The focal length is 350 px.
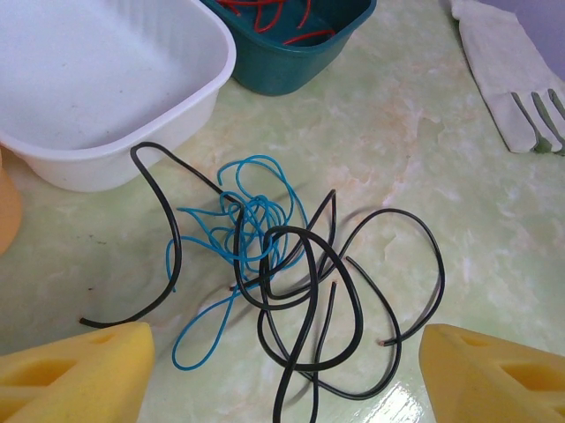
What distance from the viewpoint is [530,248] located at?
0.328m

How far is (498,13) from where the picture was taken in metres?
0.497

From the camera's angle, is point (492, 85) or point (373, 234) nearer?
point (373, 234)

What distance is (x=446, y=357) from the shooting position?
0.081m

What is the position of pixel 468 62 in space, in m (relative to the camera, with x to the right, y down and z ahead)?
(0.233, -0.188, 0.432)

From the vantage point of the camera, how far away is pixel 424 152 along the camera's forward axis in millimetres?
344

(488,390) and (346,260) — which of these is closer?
(488,390)

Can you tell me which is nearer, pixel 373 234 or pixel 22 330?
pixel 22 330

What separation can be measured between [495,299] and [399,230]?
0.100m

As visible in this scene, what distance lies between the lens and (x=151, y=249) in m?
0.231

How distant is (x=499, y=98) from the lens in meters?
0.408

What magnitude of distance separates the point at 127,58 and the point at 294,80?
0.463ft

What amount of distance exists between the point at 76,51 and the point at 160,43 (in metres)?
0.066

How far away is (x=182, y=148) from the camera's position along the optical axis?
0.271 m

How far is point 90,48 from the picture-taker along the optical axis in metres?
0.282

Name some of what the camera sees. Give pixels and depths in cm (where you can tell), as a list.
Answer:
- white bin (88, 79): 27.0 cm
- black cable (176, 238)

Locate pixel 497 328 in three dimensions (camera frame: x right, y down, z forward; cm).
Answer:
(17.5, 9.6, 28.0)

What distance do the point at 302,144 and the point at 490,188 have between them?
0.658 ft
